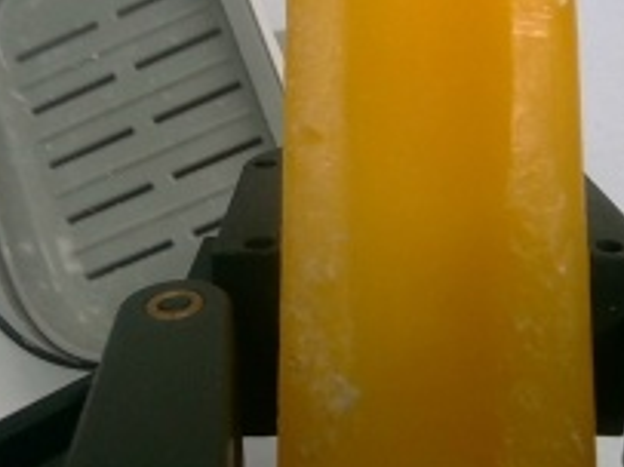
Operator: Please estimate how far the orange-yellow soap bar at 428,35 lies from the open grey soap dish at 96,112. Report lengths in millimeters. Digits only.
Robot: 129
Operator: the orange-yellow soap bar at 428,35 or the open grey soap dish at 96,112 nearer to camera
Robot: orange-yellow soap bar
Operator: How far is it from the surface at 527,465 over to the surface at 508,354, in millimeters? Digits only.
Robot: 12
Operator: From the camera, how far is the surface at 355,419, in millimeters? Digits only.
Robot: 72
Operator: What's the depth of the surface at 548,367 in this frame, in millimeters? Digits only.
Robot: 71
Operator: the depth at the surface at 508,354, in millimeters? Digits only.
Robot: 71
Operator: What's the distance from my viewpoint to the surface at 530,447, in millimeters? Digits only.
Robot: 70
